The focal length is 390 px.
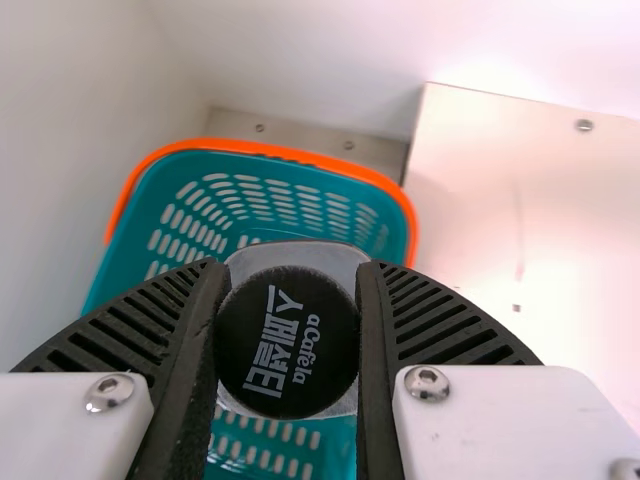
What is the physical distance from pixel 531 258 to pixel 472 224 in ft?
0.209

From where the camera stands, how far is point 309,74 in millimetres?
470

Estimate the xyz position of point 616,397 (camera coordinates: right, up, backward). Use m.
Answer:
(0.262, -0.145, -0.341)

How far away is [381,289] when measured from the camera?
10.4 cm

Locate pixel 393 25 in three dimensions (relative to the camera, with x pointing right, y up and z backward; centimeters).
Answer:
(7.0, 19.9, -36.9)

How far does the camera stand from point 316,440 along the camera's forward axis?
0.475 m

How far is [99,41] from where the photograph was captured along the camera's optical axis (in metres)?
0.385

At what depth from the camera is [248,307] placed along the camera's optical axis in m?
0.101

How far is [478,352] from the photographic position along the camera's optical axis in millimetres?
81

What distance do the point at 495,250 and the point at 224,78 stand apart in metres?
0.401

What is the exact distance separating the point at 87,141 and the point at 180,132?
0.154m

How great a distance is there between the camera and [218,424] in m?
0.489

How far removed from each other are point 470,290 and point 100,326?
347 mm

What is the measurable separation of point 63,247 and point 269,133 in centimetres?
31.3

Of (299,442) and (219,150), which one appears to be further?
(299,442)

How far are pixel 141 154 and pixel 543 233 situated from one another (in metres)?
0.460

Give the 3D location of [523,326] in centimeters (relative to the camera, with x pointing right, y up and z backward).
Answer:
(19.0, -8.7, -36.2)

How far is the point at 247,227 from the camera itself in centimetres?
55.1

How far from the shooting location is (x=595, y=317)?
1.177 ft

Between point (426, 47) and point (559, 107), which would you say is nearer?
point (426, 47)

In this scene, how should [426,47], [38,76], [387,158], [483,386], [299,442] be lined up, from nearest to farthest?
[483,386] < [38,76] < [426,47] < [299,442] < [387,158]

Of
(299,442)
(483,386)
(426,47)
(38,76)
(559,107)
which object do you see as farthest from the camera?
(299,442)
